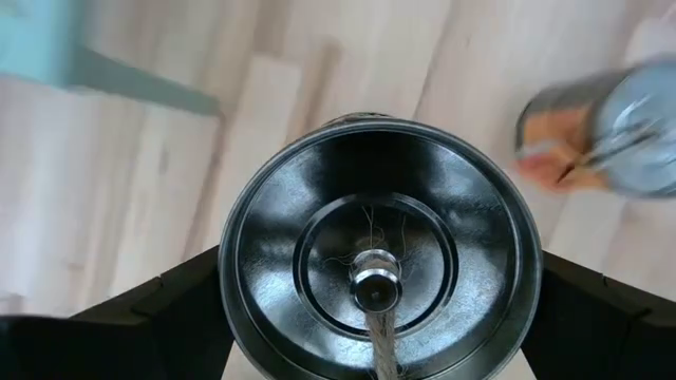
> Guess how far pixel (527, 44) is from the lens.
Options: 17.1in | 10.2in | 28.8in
10.2in
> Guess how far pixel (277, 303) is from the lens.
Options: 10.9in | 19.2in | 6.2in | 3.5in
3.5in
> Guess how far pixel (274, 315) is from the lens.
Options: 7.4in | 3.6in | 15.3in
3.6in
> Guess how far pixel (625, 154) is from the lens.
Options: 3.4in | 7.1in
7.1in
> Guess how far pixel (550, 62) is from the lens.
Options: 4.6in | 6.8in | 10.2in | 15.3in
10.2in
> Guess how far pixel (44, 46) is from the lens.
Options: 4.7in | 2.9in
4.7in
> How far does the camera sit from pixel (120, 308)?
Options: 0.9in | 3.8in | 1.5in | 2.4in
2.4in
